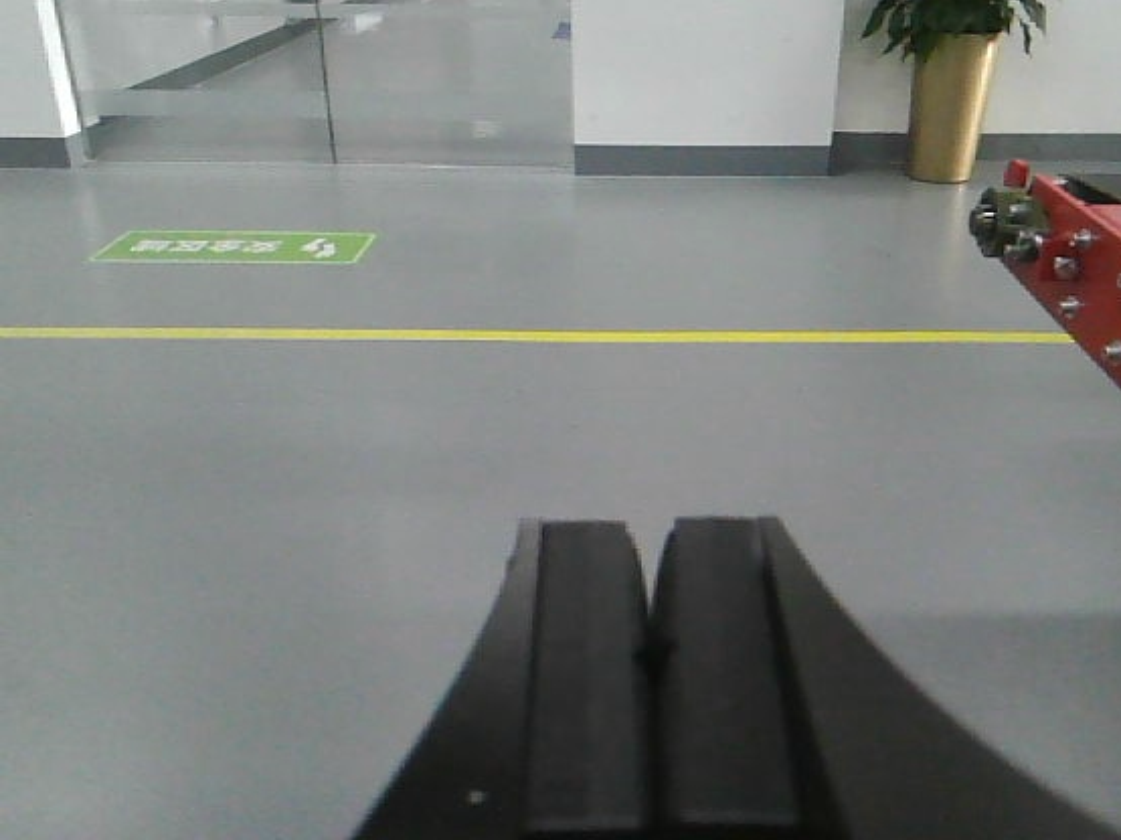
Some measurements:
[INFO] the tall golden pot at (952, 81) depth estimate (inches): 136.3
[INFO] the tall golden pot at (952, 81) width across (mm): 238
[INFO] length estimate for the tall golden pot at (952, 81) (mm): 504
